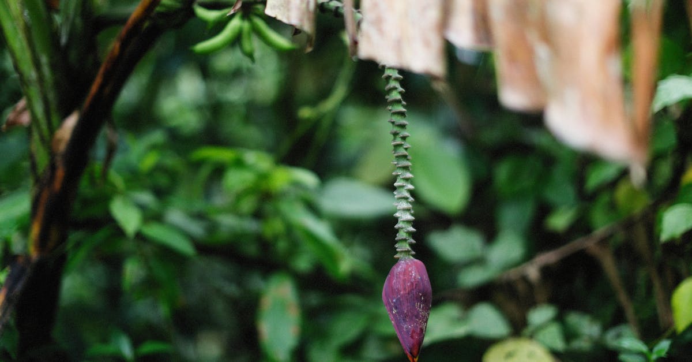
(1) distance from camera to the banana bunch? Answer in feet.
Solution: 4.8 ft
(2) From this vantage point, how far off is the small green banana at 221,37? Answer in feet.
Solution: 4.7 ft
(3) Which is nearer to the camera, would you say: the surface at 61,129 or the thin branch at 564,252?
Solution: the surface at 61,129
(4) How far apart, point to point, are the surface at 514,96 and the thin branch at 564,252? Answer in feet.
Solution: 4.4 ft
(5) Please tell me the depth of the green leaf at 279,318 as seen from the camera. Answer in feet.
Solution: 7.3 ft
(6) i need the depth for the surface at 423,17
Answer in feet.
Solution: 3.6 ft
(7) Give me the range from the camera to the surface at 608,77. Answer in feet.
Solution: 3.2 ft
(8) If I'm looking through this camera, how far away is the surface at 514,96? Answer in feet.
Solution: 3.3 ft
